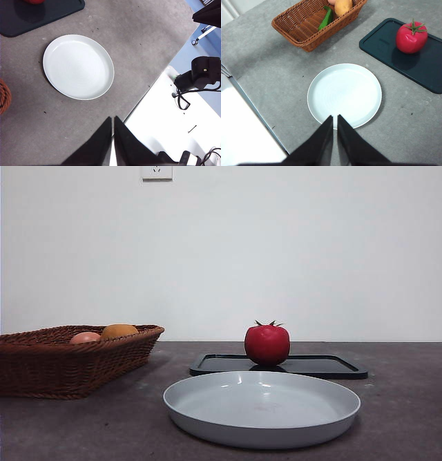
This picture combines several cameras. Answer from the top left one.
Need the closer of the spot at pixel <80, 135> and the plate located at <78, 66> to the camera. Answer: The spot at pixel <80, 135> is closest.
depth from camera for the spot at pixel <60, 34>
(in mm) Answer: Depth: 433 mm.
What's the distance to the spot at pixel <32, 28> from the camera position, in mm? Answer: About 399 mm.
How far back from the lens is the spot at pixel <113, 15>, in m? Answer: It's roughly 0.562 m from the lens.
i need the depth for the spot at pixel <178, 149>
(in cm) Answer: About 47.8 cm from the camera.
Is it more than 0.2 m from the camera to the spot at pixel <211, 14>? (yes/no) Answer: yes
